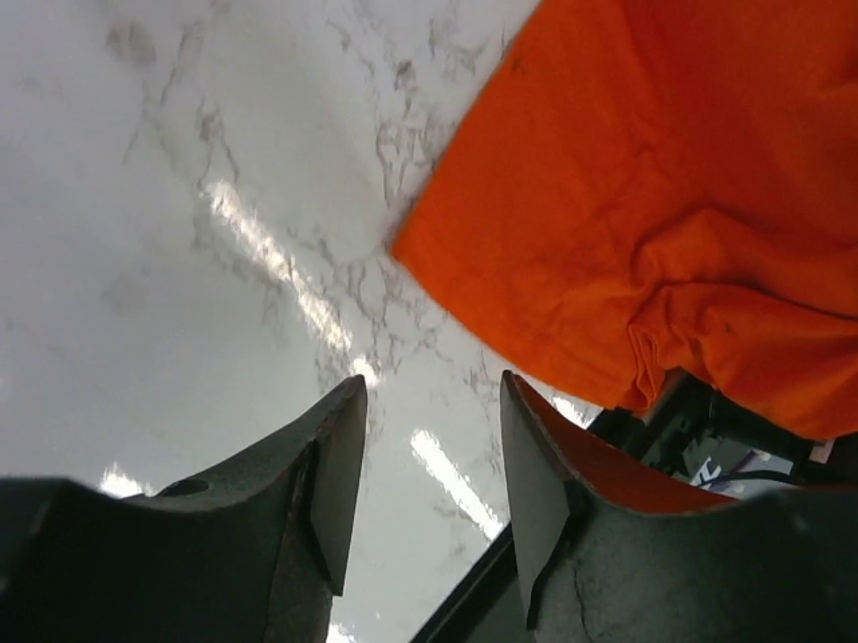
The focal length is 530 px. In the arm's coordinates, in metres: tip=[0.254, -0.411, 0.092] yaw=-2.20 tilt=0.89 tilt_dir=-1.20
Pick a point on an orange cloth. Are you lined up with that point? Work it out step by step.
Orange cloth: pixel (636, 210)
Where the gripper would land, going straight down: (325, 342)
Offset right in the picture ≈ 0.188 m
Offset up in the picture ≈ 0.056 m
Picture right, in the arm's axes = (cos(yaw), sin(yaw)) = (cos(-2.20), sin(-2.20)) = (-0.589, -0.808)
Picture up, in the arm's axes = (-sin(yaw), cos(yaw)) = (0.808, -0.589)
Move = offset right × picture right + offset up × picture up = 0.188 × (-0.589, -0.808) + 0.056 × (0.808, -0.589) = (-0.065, -0.185) m
Target = tip + move = (0.254, -0.411) + (-0.065, -0.185) = (0.189, -0.596) m
Length of the move = √((-0.065)² + (-0.185)²) = 0.196 m
Lined up (within 0.02 m)? 0.196 ≥ 0.02, so no
